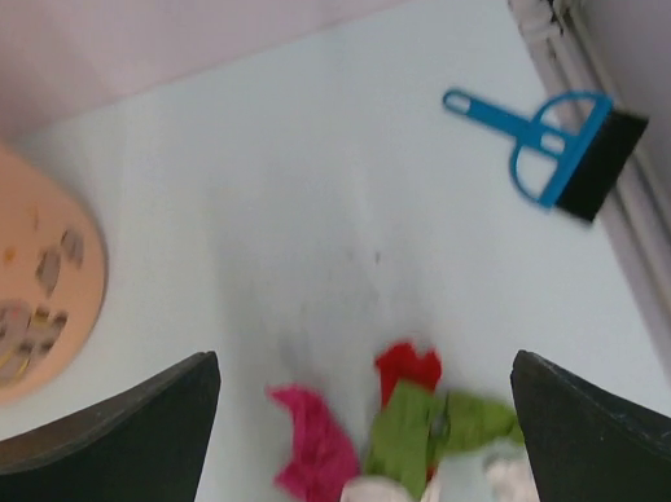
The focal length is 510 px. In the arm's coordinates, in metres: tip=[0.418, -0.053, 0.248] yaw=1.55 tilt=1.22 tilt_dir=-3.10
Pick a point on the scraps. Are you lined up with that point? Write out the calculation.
Scraps: at (402, 484)
Going straight down, the gripper lands at: (421, 424)
Error right in the image ≈ -0.015 m
Error up in the image ≈ -0.038 m
Image right, in the arm's axes = (cos(yaw), sin(yaw)) = (cos(1.55), sin(1.55)) = (0.021, 1.000)
Image up, in the arm's axes = (-sin(yaw), cos(yaw)) = (-1.000, 0.021)
Move = error right × image right + error up × image up = -0.015 × (0.021, 1.000) + (-0.038) × (-1.000, 0.021) = (0.038, -0.016) m
Goal = tip + move = (0.418, -0.053) + (0.038, -0.016) = (0.456, -0.069) m
Distance to move = √(0.038² + (-0.016)²) = 0.041 m
Lined up (within 0.02 m)? 0.041 ≥ 0.02, so no
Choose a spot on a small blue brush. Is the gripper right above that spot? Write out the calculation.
Small blue brush: at (557, 153)
Going straight down, the gripper lands at: (421, 424)
Error right in the image ≈ 0.115 m
Error up in the image ≈ 0.209 m
Image right, in the arm's axes = (cos(yaw), sin(yaw)) = (cos(1.55), sin(1.55)) = (0.021, 1.000)
Image up, in the arm's axes = (-sin(yaw), cos(yaw)) = (-1.000, 0.021)
Move = error right × image right + error up × image up = 0.115 × (0.021, 1.000) + 0.209 × (-1.000, 0.021) = (-0.207, 0.119) m
Goal = tip + move = (0.418, -0.053) + (-0.207, 0.119) = (0.211, 0.066) m
Distance to move = √((-0.207)² + 0.119²) = 0.239 m
Lined up (within 0.02 m)? 0.239 ≥ 0.02, so no
